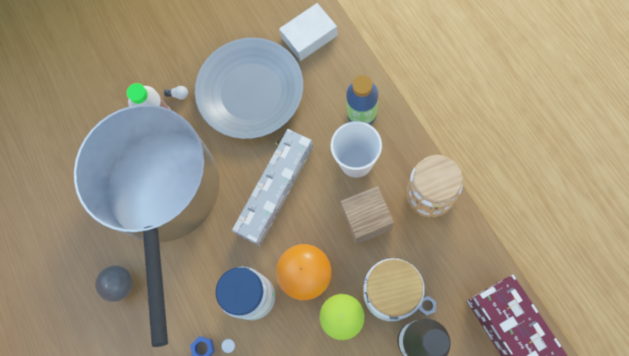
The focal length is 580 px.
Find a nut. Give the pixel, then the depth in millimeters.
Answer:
(197,342), 897 millimeters

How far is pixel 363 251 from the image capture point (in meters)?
0.932

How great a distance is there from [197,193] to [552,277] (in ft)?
3.676

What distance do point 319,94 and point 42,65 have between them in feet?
1.686

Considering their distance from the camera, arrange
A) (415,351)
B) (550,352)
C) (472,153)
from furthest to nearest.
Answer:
(472,153) > (550,352) > (415,351)

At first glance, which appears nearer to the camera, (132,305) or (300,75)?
(132,305)

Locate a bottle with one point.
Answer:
(362, 100)

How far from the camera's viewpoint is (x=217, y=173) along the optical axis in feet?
3.197

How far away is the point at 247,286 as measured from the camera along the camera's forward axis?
0.813 metres

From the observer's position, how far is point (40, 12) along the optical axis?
109.8cm

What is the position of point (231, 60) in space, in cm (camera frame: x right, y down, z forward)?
(-14.6, -20.8, 103.0)

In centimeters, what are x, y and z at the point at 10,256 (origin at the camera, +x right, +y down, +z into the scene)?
(-50.9, 13.1, 97.4)

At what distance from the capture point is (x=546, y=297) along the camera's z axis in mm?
1573

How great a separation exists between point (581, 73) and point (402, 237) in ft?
3.652

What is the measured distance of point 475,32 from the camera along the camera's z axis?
1.798 m

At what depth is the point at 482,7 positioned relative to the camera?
5.968 ft

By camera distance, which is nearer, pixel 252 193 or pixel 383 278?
pixel 383 278

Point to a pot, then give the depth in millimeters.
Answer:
(147, 186), 985 millimeters

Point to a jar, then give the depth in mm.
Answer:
(393, 289), 806 mm

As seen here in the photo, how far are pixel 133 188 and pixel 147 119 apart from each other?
0.124 metres

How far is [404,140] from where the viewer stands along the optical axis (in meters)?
0.977
